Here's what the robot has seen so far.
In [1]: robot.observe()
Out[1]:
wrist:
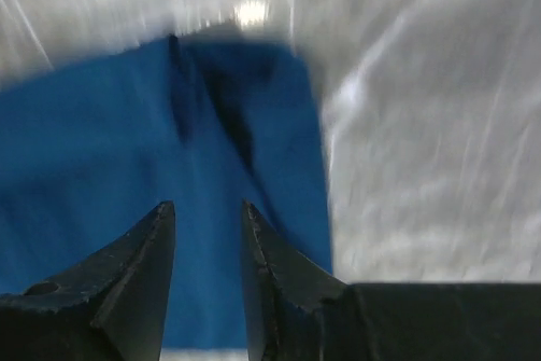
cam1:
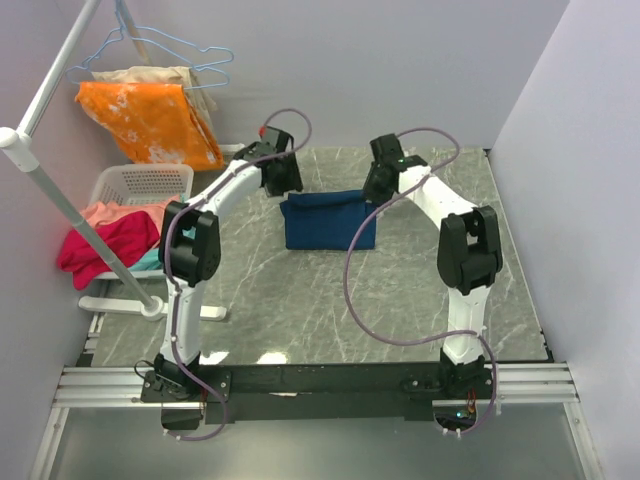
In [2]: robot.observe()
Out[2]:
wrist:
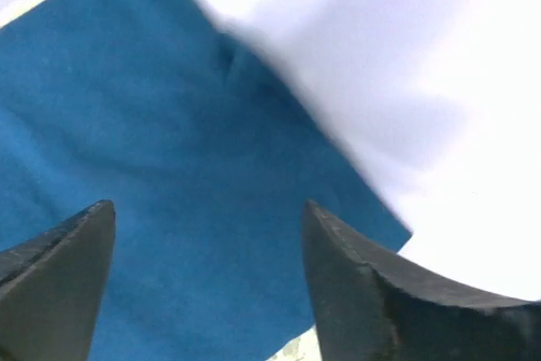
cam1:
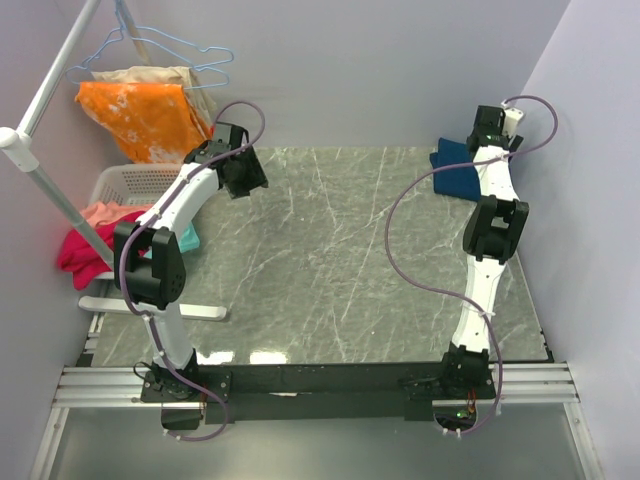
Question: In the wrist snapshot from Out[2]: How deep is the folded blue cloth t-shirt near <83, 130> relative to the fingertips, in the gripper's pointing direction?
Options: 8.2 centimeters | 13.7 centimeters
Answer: 8.2 centimeters

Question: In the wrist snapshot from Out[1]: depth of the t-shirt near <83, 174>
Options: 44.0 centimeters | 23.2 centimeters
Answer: 23.2 centimeters

